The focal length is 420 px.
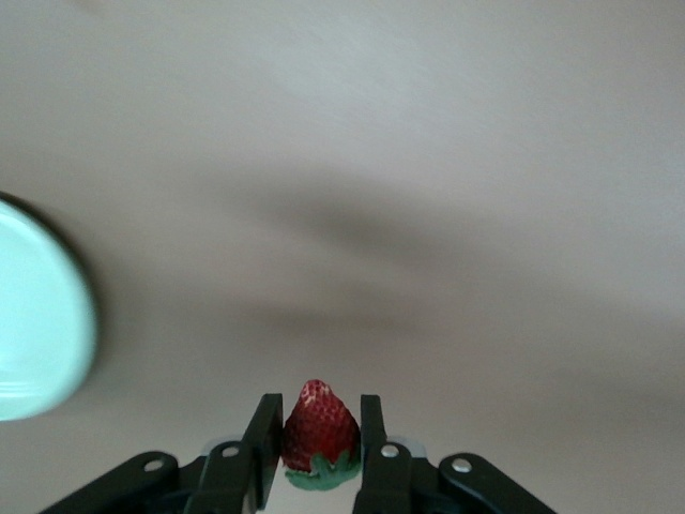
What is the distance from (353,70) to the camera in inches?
10.91

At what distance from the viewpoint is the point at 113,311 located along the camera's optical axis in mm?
337

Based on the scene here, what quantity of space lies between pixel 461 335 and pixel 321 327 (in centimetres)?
11.2

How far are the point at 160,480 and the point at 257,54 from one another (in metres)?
0.26

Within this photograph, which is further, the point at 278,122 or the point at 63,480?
the point at 63,480

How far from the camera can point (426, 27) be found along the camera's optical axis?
0.27 m

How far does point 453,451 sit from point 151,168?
0.34 meters

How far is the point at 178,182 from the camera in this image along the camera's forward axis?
0.999 feet

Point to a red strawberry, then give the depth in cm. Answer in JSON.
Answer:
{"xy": [319, 427], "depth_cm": 14.9}

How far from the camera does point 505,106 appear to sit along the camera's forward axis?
0.917ft

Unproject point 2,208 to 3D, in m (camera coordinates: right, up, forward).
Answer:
(-0.243, 0.038, 0.291)

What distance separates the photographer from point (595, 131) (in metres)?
0.28

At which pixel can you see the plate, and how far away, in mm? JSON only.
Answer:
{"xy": [33, 311], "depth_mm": 334}

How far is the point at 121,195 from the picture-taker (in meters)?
0.31

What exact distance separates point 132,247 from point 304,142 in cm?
15.8

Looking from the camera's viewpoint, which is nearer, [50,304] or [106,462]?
[50,304]

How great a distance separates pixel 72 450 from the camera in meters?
0.38

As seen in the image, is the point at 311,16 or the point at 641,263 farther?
the point at 641,263

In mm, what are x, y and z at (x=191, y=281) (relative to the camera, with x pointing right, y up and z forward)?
(-122, -15, 327)
